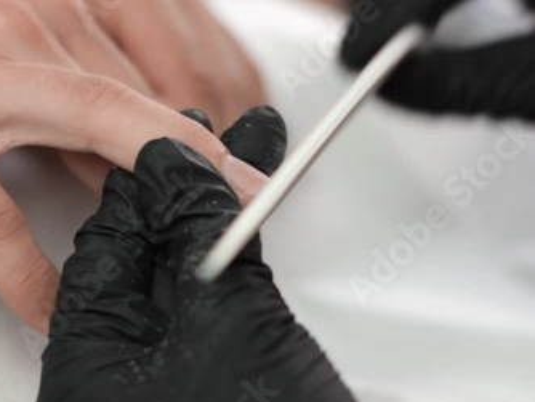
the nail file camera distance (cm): 38.7
